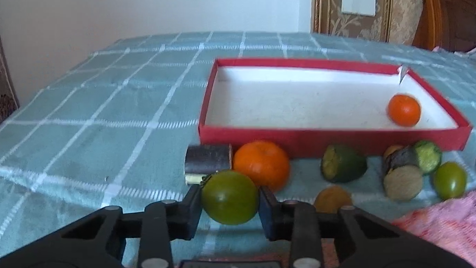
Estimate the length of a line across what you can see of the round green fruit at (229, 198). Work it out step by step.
Physical size ≈ 3.1 cm
Edge pixels: (229, 170), (229, 224)
Apparent size = 224 - 170 = 54 px
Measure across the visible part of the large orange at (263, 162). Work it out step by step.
Physical size ≈ 4.1 cm
Edge pixels: (240, 147), (287, 179)
Apparent size = sqrt((287 - 240)^2 + (179 - 147)^2) = 57 px
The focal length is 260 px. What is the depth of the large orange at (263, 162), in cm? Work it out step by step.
Depth = focal length * physical size / apparent size = 260 * 4.1 / 57 = 18.7 cm
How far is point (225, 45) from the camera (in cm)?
54.0
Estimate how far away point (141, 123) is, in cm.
28.2
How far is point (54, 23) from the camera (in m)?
0.709
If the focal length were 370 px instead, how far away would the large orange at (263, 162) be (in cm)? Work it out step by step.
Depth = focal length * physical size / apparent size = 370 * 4.1 / 57 = 26.6 cm
